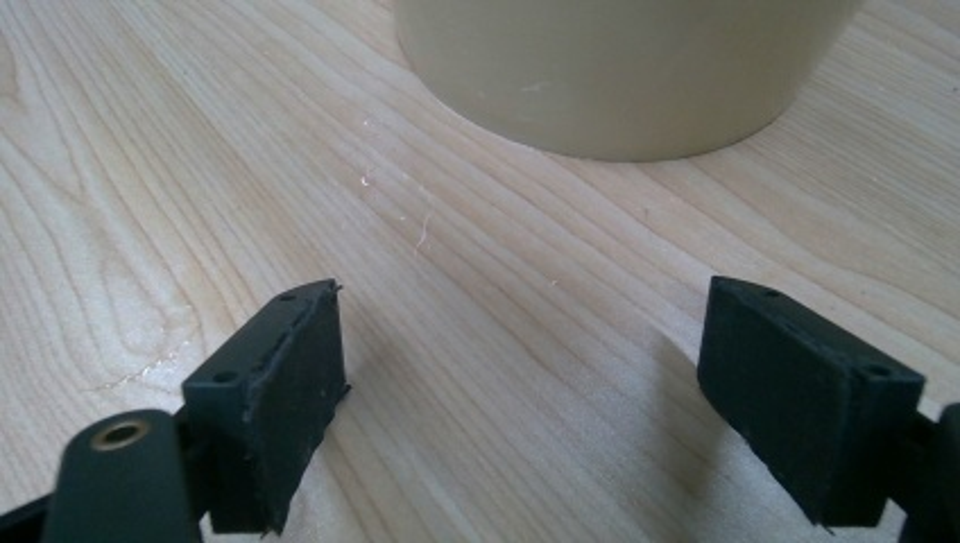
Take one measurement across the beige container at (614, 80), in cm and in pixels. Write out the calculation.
Physical size ≈ 10.1 cm
Edges: (424, 80), (802, 80)
Size in pixels = 802 − 424 = 378 px
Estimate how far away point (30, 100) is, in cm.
14.4
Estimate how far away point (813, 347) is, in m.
0.063
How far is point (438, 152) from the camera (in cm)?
13.4
